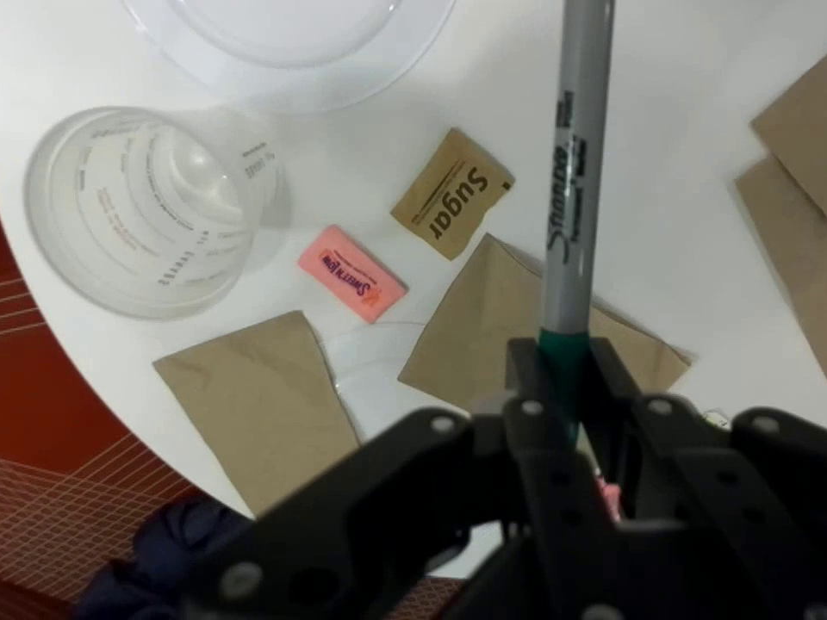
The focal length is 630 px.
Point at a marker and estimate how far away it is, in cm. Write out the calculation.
Location: (577, 246)
Opposite edges: (548, 217), (596, 221)
Span in pixels = sqrt((596 - 548)^2 + (221 - 217)^2) = 48 px
Real span: about 1.2 cm
Depth = focal length * real span / span in pixels = 630 * 1.2 / 48 = 15.8 cm
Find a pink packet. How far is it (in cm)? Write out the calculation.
Location: (336, 261)
Opposite edges: (314, 242), (387, 307)
Span in pixels = sqrt((387 - 314)^2 + (307 - 242)^2) = 98 px
Real span: about 6.1 cm
Depth = focal length * real span / span in pixels = 630 * 6.1 / 98 = 39.2 cm
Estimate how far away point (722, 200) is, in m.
0.373
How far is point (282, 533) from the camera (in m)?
0.091
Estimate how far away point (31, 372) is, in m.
0.715
